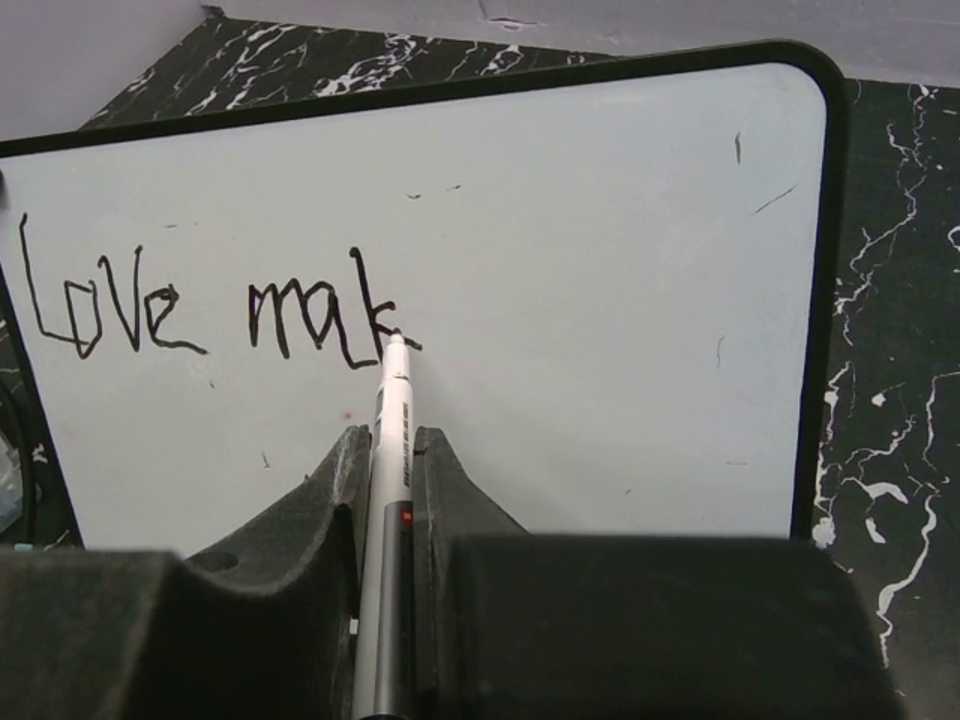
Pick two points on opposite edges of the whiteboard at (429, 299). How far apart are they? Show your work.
True size ≈ 29.6 cm
Opposite edges: (8, 312), (829, 288)
Size in the image = √((829 − 8)² + (312 − 288)²) = 821 px
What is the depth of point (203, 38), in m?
0.695
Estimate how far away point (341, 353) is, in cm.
22.8
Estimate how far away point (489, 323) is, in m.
0.210
